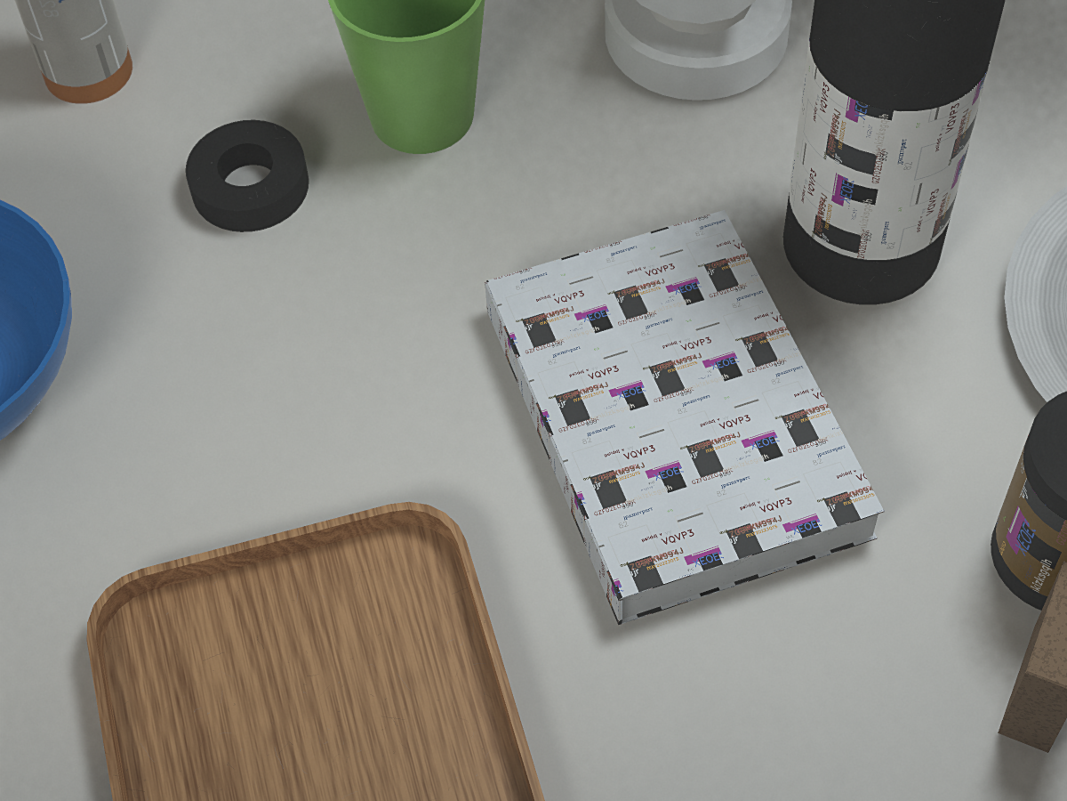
How far is the spot at pixel x=44, y=22 from me, looking through this camera in m?
It's 1.038 m away.

How far are the book at pixel x=678, y=416 and the spot at pixel x=312, y=617 from each other in m?
~0.210 m

the book at pixel x=678, y=416 further than 2 m from cam
Write 1 for yes and 0 for no.
0

In this picture, how far from the camera is the spot at pixel x=838, y=476 in m?
Roughly 0.902 m.

What's the front-to-back distance from the spot at pixel x=312, y=617 to the spot at pixel x=991, y=102, relative to the camera in m?
Approximately 0.176 m.

Estimate depth: the spot at pixel x=739, y=143. Give it in m.
The depth is 1.060 m.

What's the range from the camera to the spot at pixel x=44, y=601 in m?
Around 0.909 m.

From this vantage point, how far off is the spot at pixel x=604, y=529 in m?
The depth is 0.889 m.

